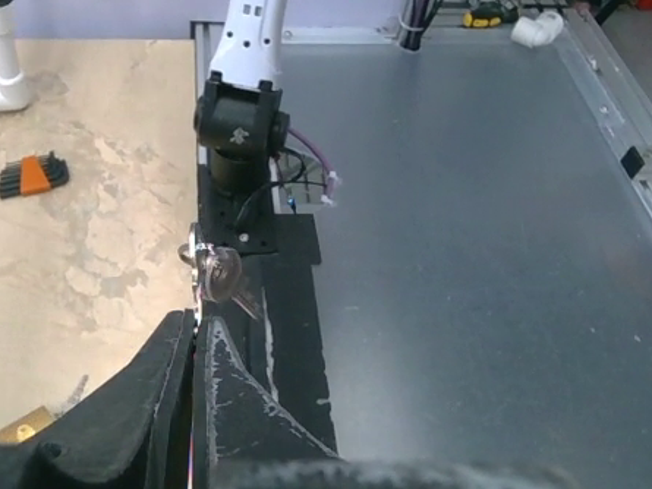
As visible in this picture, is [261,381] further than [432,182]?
No

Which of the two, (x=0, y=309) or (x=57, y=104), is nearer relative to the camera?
(x=0, y=309)

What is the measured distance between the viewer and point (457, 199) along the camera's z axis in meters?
0.735

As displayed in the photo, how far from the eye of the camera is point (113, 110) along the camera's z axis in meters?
0.742

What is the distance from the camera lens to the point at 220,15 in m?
0.847

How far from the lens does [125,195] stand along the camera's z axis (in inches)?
26.31

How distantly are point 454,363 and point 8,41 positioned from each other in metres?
0.575

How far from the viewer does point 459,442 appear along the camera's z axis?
0.563 meters

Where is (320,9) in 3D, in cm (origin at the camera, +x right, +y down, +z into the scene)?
(-1.0, -32.6, 87.0)

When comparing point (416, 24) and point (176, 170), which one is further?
point (416, 24)

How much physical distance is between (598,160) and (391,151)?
0.253 metres

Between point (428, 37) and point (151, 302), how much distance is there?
567 millimetres

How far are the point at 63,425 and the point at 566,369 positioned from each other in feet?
2.004

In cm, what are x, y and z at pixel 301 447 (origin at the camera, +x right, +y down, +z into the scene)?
(-0.3, 2.4, 7.6)

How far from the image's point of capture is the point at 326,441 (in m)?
0.540

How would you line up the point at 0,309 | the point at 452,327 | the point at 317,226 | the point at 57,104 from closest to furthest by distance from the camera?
1. the point at 0,309
2. the point at 452,327
3. the point at 317,226
4. the point at 57,104

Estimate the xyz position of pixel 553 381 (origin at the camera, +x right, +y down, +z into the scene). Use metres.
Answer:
(0.204, 0.125, 0.616)

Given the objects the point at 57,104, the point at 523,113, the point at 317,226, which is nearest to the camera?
the point at 317,226

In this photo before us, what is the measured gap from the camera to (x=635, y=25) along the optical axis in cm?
252.1

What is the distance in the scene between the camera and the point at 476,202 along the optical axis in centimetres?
73.6

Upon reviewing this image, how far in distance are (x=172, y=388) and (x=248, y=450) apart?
2.8 centimetres

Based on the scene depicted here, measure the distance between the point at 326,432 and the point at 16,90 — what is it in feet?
1.711

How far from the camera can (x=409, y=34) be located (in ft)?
2.886
